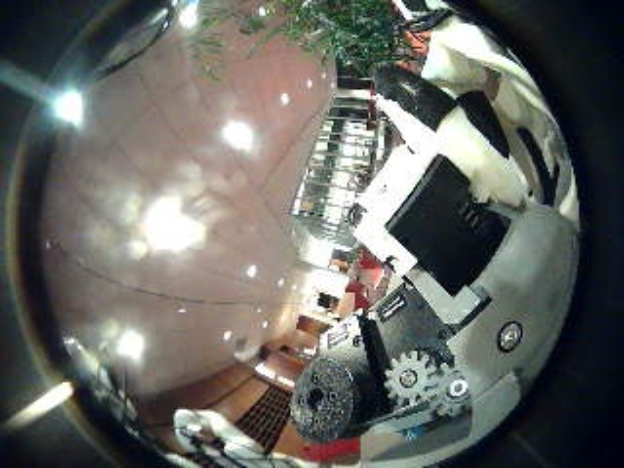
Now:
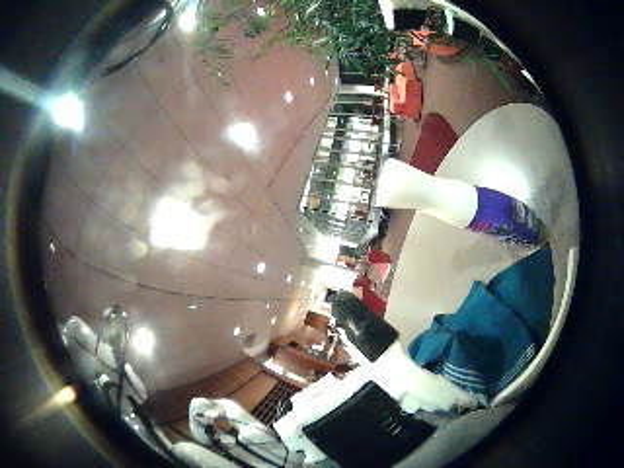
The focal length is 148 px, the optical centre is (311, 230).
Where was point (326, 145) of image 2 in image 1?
[321, 149]
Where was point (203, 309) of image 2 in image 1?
[193, 312]
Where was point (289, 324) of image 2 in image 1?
[281, 328]
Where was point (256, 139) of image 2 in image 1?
[252, 140]
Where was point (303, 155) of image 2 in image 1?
[297, 157]
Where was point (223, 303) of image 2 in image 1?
[213, 306]
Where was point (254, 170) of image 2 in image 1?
[249, 171]
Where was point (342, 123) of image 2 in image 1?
[337, 127]
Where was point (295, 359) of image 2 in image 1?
[286, 364]
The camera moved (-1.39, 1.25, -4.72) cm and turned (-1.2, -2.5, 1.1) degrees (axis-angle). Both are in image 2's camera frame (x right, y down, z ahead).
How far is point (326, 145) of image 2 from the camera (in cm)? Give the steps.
Match in image 1: (321, 149)
Lens distortion: too large to triangulate
Depth ≈ 502.9 cm
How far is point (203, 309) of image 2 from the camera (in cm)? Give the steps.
Match in image 1: (193, 312)
Lens distortion: too large to triangulate
Depth ≈ 205.2 cm
